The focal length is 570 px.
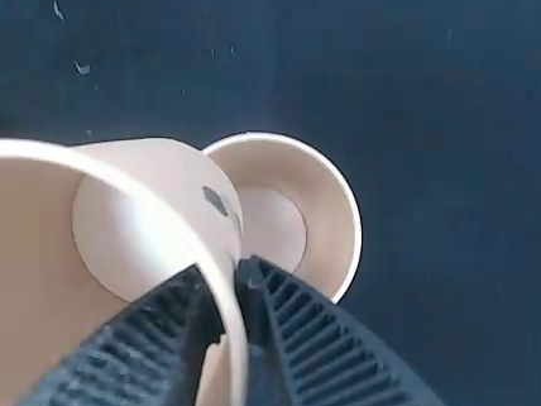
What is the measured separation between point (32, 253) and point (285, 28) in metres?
0.20

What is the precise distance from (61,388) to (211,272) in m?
0.03

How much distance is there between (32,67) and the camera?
0.31 m

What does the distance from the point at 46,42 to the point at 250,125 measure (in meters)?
0.12

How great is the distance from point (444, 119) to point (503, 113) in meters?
0.04

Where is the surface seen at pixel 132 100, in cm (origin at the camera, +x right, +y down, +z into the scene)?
(-7.5, -5.6, 31.1)

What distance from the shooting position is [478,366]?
318 mm

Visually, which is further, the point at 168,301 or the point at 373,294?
the point at 373,294

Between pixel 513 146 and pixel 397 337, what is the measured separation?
0.13m

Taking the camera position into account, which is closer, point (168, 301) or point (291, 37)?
point (168, 301)

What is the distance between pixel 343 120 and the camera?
0.32m

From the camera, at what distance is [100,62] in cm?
31.1

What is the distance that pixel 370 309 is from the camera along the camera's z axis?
0.32m

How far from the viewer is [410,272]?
317 mm

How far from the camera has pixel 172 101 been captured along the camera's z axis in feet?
1.02

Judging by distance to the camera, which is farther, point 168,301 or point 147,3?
point 147,3

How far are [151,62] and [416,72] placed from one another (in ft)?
0.49

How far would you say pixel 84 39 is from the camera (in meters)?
0.31

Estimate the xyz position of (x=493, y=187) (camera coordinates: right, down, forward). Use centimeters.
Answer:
(12.6, -0.9, 32.3)

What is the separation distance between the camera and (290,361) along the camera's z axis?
9.8 centimetres

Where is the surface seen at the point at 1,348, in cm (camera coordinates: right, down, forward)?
(-6.8, 3.7, 14.8)
